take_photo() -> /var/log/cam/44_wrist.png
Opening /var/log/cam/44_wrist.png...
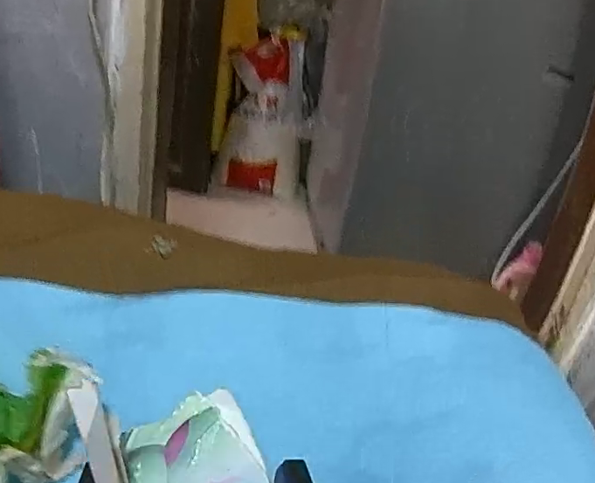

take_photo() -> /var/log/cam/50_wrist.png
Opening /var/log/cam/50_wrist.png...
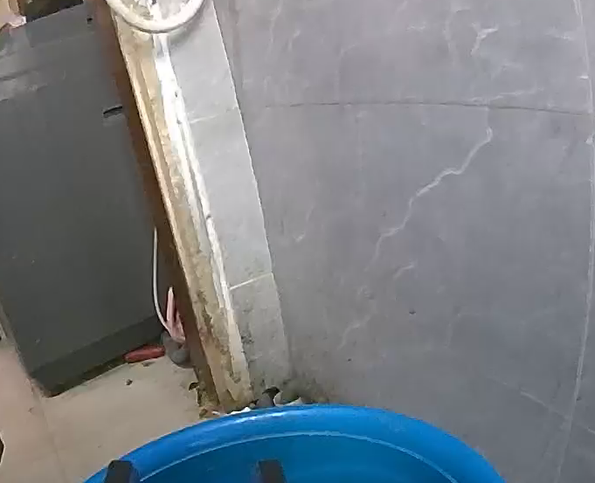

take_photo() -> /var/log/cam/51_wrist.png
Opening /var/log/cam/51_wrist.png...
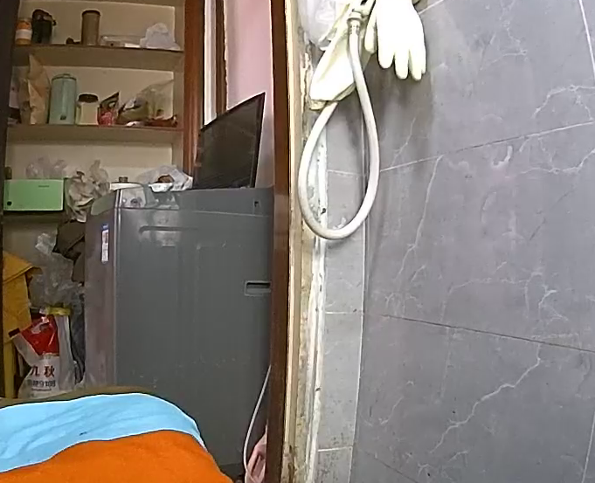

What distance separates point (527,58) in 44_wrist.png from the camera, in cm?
96.0
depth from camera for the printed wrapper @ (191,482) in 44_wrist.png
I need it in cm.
10.4
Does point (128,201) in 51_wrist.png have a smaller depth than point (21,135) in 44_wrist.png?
nope
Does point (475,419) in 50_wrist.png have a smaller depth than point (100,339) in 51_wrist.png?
yep
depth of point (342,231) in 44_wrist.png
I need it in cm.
112.5
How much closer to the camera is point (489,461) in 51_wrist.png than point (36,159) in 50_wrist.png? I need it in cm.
29.7
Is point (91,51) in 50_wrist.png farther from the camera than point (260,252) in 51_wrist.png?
nope
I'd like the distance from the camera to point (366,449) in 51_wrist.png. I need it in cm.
106.7
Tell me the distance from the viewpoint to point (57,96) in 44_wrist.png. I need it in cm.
62.5
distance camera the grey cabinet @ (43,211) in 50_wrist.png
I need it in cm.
106.8
